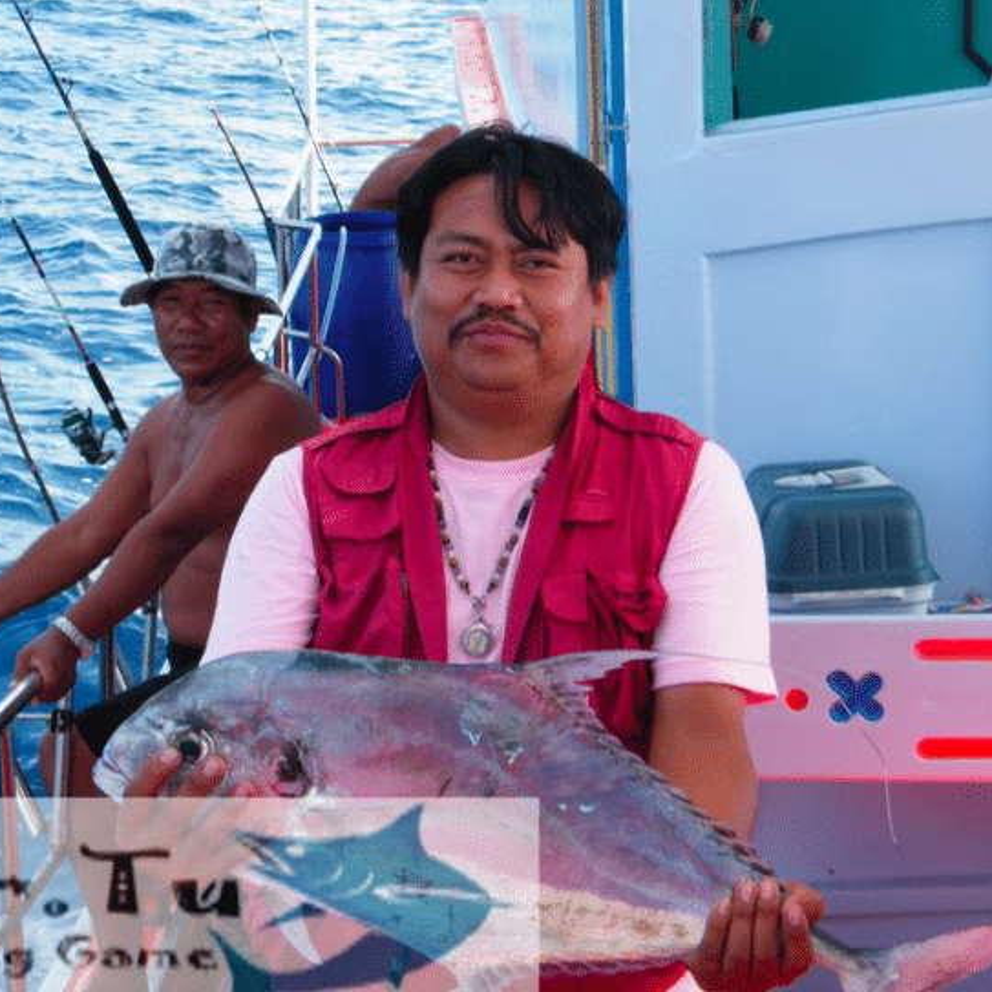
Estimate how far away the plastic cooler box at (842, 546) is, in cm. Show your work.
Endpoints: (762, 536), (926, 536)
Actual span ≈ 30.0 cm
Span in pixels = 926 - 762 = 164 px
Focal length ≈ 1470 px
Depth = focal length · actual span / span in pixels = 1470 · 30.0 / 164 = 268.9 cm
